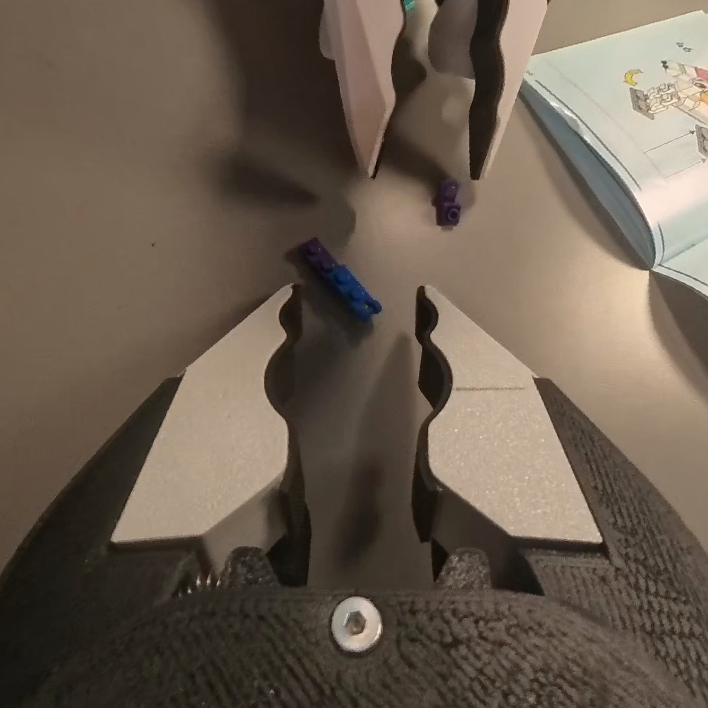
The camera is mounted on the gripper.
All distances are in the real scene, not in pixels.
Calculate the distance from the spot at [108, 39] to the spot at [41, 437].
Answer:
~16 centimetres.
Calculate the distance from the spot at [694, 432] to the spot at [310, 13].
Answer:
~25 centimetres.
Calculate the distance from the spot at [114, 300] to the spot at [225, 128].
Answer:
~8 centimetres.
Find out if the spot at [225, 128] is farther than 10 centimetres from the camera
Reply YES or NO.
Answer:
YES.
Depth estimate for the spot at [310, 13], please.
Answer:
~19 centimetres.
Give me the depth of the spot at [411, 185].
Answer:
~18 centimetres.
